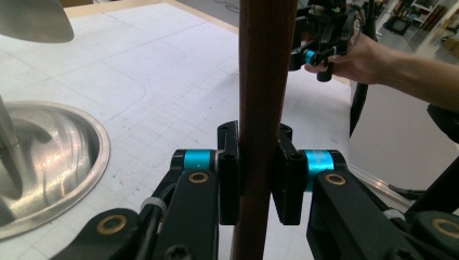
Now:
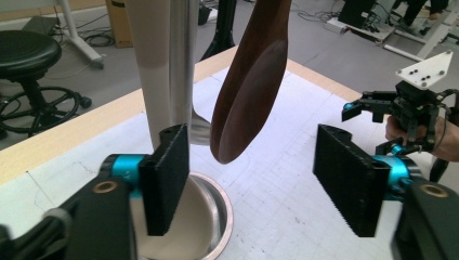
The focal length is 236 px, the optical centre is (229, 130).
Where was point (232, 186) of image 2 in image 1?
[114, 120]
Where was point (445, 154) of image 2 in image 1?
[362, 73]
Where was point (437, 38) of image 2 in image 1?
hidden
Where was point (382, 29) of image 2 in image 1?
hidden
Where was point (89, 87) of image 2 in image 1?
out of view
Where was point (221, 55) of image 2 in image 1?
[122, 0]
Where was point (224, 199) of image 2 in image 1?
[98, 133]
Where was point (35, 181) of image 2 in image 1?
out of view
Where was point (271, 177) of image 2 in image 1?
[173, 109]
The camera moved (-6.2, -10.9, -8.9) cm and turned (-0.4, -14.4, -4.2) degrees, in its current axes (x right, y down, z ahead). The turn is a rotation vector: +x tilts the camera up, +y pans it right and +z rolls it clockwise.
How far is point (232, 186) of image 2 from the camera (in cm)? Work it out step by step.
Match in image 1: (114, 120)
Lens distortion: small
Corrected for the turn = (114, 120) rotated by (0.4, 14.4, 4.2) degrees = (182, 114)
Parallax in y = 114 - 186 = -72 px
Pixels from centre = 114 - 130 = -16 px
Depth = (focal length · move down - pixels from centre · move ahead) / parallax = (236 · (-10.9) - (-16) · (-8.9)) / (-72) = (-2572.4 - 142.4) / (-72) = -2714.8 / (-72) = 37.7 cm
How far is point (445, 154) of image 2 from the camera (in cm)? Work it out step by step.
Match in image 1: (362, 73)
Lens distortion: small
Corrected for the turn = (362, 73) rotated by (0.4, 14.4, 4.2) degrees = (461, 74)
Parallax in y = 74 - 154 = -80 px
Pixels from centre = 74 - 130 = -56 px
Depth = (focal length · move down - pixels from centre · move ahead) / parallax = (236 · (-10.9) - (-56) · (-8.9)) / (-80) = (-2572.4 - 498.4) / (-80) = -3070.8 / (-80) = 38.4 cm
